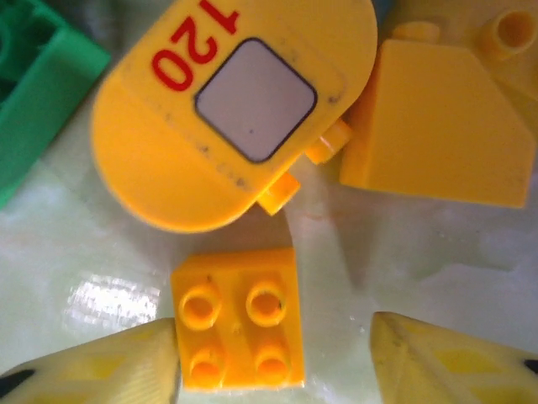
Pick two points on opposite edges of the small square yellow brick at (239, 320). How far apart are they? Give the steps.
Physical size ≈ 3.0 cm
Opposite edges: (176, 326), (299, 316)
Size in pixels = sqrt((299 - 176)^2 + (326 - 316)^2) = 123 px
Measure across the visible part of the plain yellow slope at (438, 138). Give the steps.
Physical size ≈ 2.8 cm
Opposite edges: (432, 197), (450, 46)
Size in pixels = sqrt((450 - 432)^2 + (197 - 46)^2) = 152 px
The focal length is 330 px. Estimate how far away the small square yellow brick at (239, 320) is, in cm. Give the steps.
Depth = focal length * physical size / size in pixels = 330 * 3.0 / 123 = 8.0 cm
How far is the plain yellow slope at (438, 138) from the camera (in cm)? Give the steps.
Depth = focal length * physical size / size in pixels = 330 * 2.8 / 152 = 6.1 cm
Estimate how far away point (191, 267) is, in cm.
8.5
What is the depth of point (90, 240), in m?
0.101
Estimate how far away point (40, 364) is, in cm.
6.6
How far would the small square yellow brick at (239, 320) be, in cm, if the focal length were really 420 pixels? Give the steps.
Depth = focal length * physical size / size in pixels = 420 * 3.0 / 123 = 10.2 cm
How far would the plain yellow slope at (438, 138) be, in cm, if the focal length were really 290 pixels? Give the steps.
Depth = focal length * physical size / size in pixels = 290 * 2.8 / 152 = 5.3 cm
